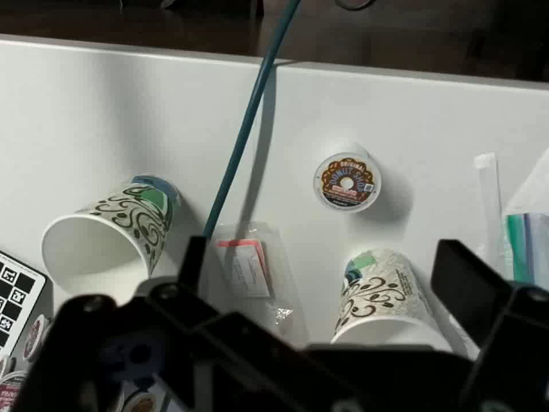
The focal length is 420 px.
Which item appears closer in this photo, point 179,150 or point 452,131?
point 452,131

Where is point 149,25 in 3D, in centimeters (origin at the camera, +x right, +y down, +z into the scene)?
(-35.3, -50.9, 115.9)

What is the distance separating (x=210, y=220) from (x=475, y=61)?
1.02 meters

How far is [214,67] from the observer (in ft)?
1.12

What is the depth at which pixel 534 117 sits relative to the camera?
0.33 meters

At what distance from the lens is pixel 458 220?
0.37 metres

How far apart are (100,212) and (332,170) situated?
17.7cm

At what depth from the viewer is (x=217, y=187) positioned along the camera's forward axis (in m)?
0.39

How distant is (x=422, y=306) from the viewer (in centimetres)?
32.1

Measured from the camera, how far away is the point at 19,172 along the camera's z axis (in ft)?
1.36

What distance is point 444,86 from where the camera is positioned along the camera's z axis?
0.33 metres

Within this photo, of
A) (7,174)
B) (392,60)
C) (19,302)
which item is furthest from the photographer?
(392,60)

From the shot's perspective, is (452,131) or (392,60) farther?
(392,60)

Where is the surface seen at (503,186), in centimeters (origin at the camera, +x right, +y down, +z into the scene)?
(18.3, -1.6, 35.3)

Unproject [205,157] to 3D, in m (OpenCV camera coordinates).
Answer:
(-0.063, -0.045, 0.378)

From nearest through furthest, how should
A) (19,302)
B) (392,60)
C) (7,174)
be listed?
(7,174) → (19,302) → (392,60)

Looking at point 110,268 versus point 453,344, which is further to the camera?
point 453,344

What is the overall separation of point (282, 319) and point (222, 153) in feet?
0.63

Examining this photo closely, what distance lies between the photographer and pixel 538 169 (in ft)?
1.12

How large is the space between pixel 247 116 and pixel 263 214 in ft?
0.34

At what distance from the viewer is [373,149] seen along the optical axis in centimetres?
35.3

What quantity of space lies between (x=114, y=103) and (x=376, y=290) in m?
0.27

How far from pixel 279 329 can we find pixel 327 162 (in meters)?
0.22
